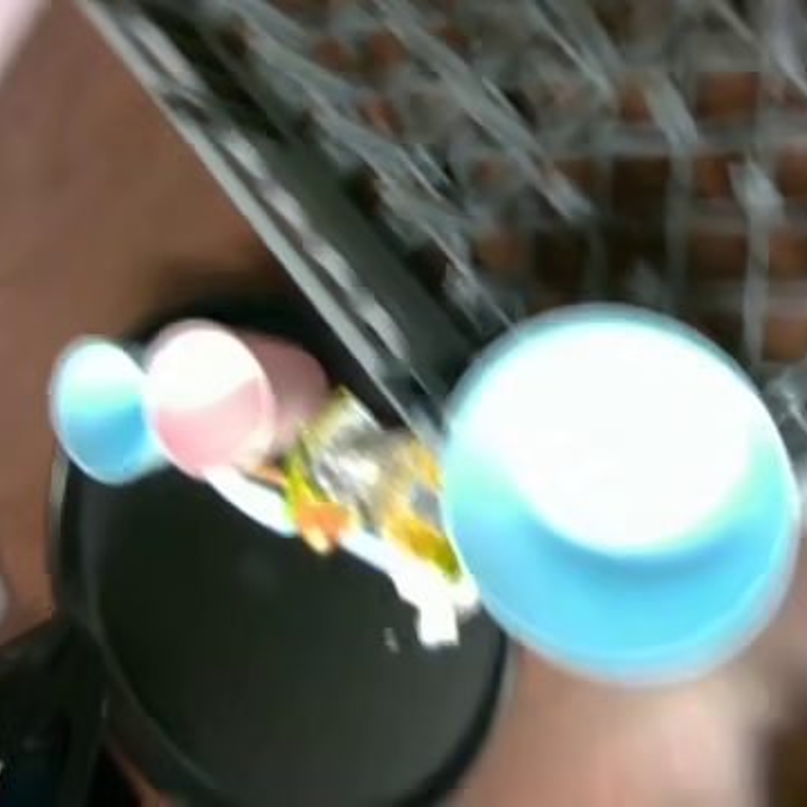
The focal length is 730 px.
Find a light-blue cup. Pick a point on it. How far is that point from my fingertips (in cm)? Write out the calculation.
Where the fingertips would meet: pixel (473, 666), depth ≈ 9.5 cm
Light-blue cup: pixel (624, 503), depth ≈ 28.7 cm
Forward = object depth − fingertip depth = 28.7 − 9.5 = 19.2 cm
Right of the fingertips ≈ 5.9 cm
Down from the fingertips ≈ 0.6 cm
Straight-line distance = √(forward² + right² + down²) = √(19.2² + 5.9² + 0.6²) = 20.1 cm
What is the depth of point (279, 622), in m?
0.47
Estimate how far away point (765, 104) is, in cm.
33.0
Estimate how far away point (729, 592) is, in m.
0.25
